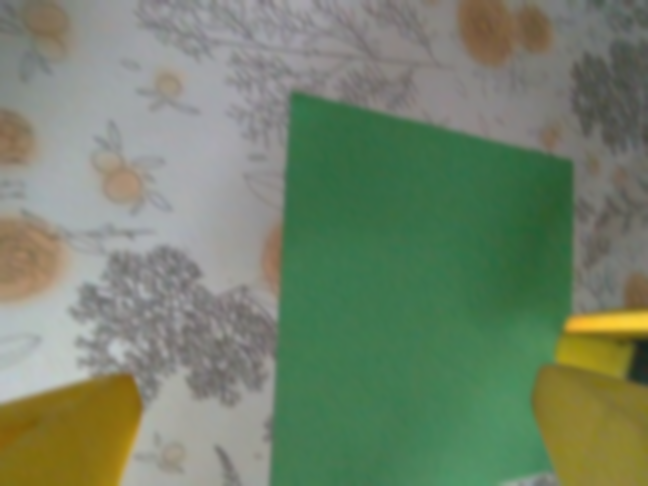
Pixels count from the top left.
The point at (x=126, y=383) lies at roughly 0.090 m from the camera.
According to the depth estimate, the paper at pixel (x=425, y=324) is 0.201 m from the camera.
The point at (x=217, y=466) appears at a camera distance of 0.155 m.
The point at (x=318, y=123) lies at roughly 0.178 m from the camera.
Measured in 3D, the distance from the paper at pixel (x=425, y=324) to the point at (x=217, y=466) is 0.115 m.
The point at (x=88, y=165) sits 0.139 m from the camera.
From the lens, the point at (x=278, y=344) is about 0.167 m away.
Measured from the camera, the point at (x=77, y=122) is 0.138 m away.
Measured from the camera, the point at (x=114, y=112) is 0.143 m away.
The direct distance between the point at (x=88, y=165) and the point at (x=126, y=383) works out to 0.087 m.
